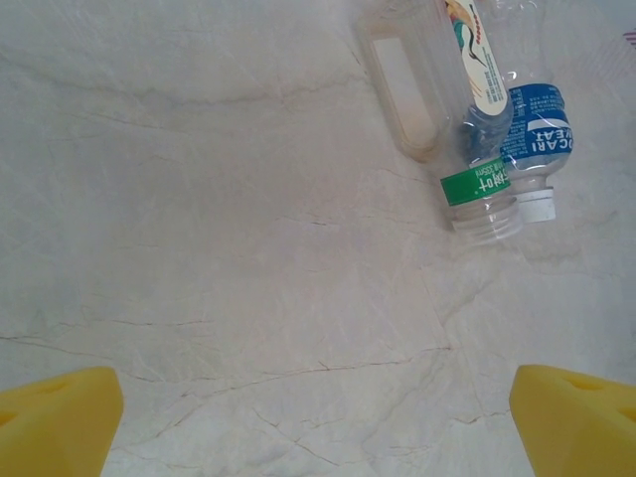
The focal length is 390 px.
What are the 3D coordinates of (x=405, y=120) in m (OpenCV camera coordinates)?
(0.064, -0.082, 0.267)

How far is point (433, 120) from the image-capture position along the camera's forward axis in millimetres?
283

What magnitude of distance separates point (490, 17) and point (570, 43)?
142mm

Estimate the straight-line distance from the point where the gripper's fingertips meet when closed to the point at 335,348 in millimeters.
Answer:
126

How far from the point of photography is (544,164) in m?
0.257

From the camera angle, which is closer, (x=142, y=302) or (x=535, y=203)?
(x=142, y=302)

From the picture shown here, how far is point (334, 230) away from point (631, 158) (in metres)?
0.431

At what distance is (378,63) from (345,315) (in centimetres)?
16.8

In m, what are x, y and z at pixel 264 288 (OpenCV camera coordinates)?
(-0.024, 0.025, 0.200)

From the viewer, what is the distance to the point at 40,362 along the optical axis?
14.9 cm

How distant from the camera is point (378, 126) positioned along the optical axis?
0.253m

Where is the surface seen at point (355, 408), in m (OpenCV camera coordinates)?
(0.024, 0.094, 0.217)

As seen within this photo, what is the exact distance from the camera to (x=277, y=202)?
210mm

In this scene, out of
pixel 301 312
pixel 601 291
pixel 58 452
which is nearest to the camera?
pixel 58 452

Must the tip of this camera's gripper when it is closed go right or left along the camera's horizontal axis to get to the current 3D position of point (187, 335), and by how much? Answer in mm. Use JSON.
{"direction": "left", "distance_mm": 58}

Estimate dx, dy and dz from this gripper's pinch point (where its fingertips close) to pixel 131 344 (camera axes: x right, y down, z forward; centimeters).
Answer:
(-7.8, 0.9, 7.3)

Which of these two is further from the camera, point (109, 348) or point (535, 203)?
point (535, 203)

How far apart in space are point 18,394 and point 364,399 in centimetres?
18.0

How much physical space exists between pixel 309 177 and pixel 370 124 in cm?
6.1

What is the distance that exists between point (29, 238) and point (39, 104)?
5.6cm

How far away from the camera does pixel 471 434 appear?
0.853ft

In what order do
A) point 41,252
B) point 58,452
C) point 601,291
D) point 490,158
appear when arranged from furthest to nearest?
point 601,291 → point 490,158 → point 41,252 → point 58,452

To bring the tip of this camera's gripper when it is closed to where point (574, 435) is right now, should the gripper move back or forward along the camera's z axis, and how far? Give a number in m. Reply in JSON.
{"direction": "back", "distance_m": 0.020}

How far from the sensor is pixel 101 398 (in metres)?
0.085

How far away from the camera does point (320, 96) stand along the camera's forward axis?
0.764 ft

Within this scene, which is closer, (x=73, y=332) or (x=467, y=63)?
(x=73, y=332)

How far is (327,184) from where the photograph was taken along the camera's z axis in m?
0.227
